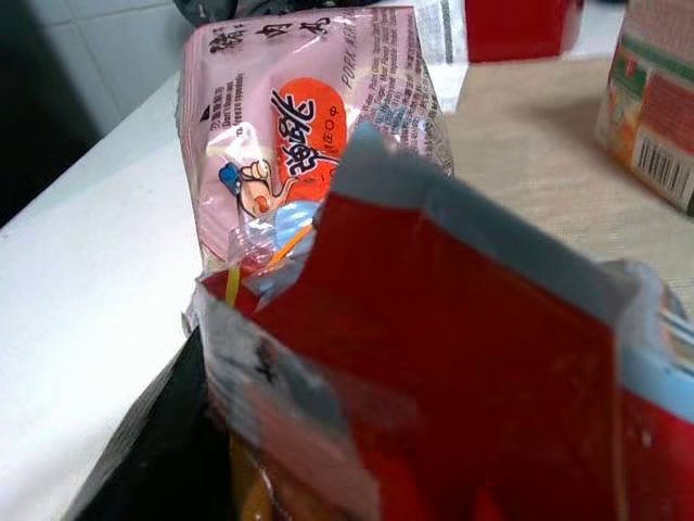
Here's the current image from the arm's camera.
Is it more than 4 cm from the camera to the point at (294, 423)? Yes
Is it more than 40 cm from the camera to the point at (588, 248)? No
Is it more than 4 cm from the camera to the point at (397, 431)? Yes
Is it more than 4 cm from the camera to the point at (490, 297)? Yes
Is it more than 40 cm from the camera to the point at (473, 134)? No
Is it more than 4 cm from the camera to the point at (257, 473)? Yes
